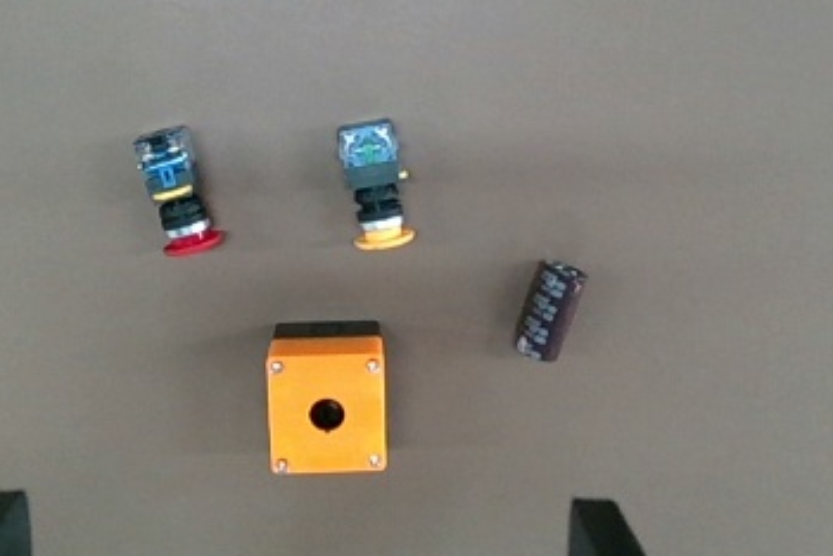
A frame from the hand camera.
What's the camera's distance to the orange box near 323,362?
56.1 centimeters
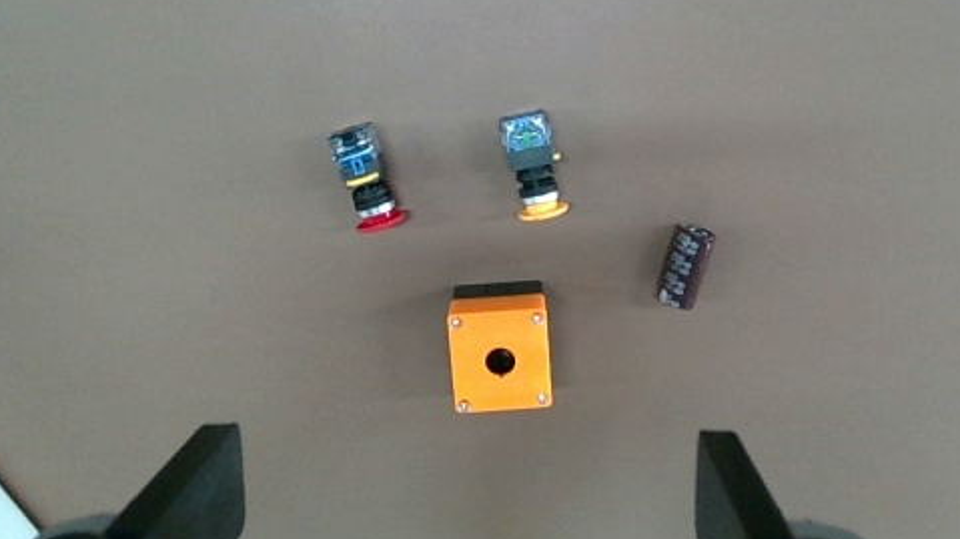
What's the camera's distance to the orange box near 498,323?
56.1 centimeters
